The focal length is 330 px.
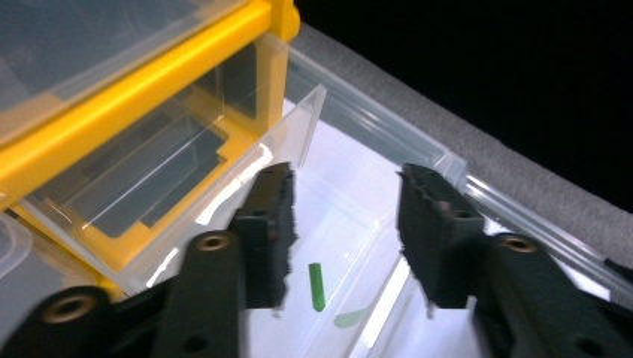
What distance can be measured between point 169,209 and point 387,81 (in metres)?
1.266

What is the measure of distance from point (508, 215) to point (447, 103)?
46.0 cm

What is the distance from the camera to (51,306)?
55mm

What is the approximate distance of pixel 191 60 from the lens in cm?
12.3

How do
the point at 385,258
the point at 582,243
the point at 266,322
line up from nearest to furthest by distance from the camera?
the point at 266,322 < the point at 385,258 < the point at 582,243

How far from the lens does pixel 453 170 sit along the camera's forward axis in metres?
0.138

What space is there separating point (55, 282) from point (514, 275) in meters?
0.163

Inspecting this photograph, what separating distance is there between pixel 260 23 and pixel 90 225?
137 millimetres

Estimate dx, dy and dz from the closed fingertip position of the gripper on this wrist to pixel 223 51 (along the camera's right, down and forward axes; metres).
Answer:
(-0.049, -0.061, 0.022)

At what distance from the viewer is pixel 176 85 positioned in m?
0.123

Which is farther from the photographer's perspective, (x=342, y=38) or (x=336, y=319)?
(x=342, y=38)

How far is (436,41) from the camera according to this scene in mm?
1075

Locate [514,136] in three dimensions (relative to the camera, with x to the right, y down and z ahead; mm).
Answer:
(712, -155, 1160)

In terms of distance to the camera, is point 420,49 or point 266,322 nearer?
point 266,322

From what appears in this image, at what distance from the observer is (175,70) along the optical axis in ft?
0.388

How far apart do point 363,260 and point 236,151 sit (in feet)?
0.558

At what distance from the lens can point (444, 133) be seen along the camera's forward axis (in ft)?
4.089

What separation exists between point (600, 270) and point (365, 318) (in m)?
1.206

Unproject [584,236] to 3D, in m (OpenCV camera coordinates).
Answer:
(0.944, 0.201, 1.132)

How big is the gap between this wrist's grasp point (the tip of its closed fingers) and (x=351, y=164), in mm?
260

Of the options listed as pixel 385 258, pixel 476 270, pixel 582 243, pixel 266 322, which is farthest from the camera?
pixel 582 243

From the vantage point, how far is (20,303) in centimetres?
12.2

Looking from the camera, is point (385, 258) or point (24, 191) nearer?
point (24, 191)

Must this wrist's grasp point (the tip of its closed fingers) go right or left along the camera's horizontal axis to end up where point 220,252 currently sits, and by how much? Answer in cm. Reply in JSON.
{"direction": "left", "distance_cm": 3.0}

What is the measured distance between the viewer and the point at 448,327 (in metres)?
0.293

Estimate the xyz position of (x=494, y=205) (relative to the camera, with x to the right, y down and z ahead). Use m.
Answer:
(0.635, 0.091, 1.149)

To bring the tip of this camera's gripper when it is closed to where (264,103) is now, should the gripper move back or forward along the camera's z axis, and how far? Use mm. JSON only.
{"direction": "forward", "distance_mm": 81}
